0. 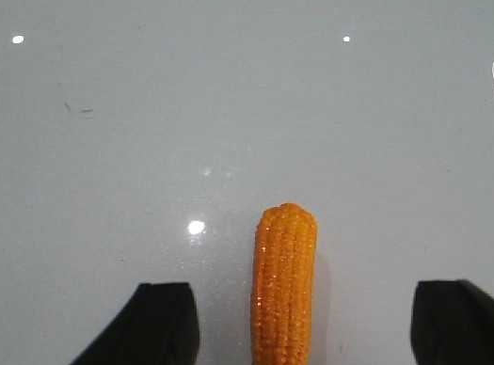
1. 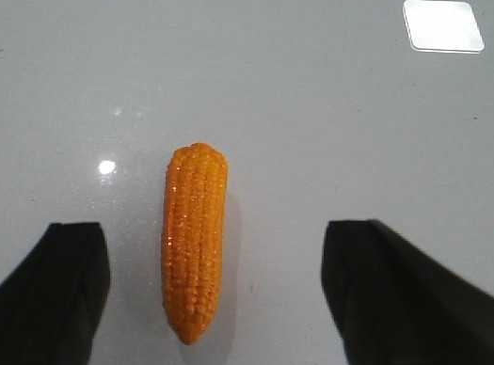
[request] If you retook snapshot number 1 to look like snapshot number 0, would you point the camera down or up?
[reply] Up
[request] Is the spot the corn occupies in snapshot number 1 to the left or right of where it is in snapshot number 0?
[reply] Left
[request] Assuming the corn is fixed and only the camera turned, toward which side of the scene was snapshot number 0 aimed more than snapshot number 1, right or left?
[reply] Left
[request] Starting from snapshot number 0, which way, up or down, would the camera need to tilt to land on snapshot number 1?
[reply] Down
